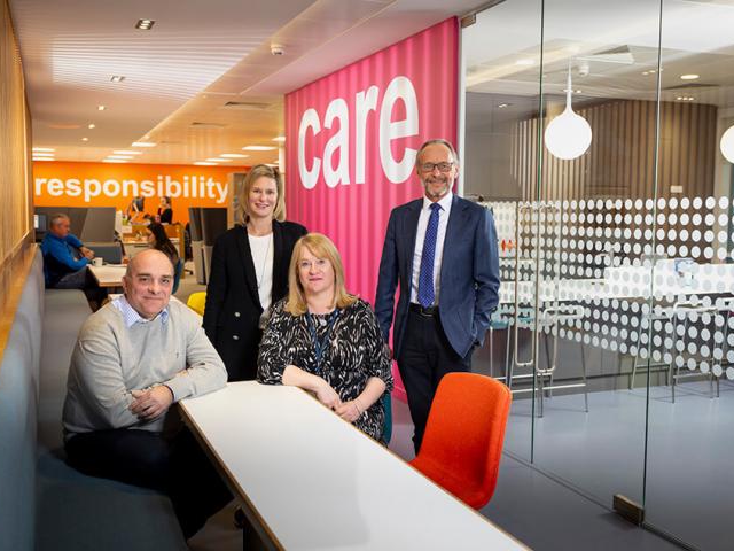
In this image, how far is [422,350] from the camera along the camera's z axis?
3.57m

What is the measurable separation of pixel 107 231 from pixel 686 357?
12.0 m

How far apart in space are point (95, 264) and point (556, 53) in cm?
706

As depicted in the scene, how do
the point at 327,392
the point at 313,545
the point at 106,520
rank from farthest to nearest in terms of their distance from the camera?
1. the point at 327,392
2. the point at 106,520
3. the point at 313,545

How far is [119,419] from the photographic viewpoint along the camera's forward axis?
2657 millimetres

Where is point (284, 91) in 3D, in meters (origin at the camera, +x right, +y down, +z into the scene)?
(-0.91, -2.05, 8.44)

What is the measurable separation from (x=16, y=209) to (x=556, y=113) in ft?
12.0

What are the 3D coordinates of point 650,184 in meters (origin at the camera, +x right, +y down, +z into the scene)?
(1.34, -0.43, 3.55)

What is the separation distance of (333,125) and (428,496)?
574 cm

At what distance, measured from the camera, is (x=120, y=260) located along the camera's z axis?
12.1 metres

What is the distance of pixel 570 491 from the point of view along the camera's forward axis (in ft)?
13.2

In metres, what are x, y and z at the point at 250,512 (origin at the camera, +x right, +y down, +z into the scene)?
(-0.27, 0.55, 1.77)

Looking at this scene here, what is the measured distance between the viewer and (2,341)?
8.40ft

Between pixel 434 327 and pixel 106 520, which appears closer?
pixel 106 520

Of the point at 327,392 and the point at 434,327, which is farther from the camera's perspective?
the point at 434,327

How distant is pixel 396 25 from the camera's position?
17.5 ft

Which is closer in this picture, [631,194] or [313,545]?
[313,545]

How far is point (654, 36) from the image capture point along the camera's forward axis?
11.6 feet

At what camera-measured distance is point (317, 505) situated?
1.76 metres

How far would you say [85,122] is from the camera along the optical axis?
10975 millimetres

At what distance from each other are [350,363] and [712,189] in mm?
1704

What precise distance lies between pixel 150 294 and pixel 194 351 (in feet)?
0.98

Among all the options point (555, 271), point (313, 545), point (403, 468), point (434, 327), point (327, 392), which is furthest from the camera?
point (555, 271)
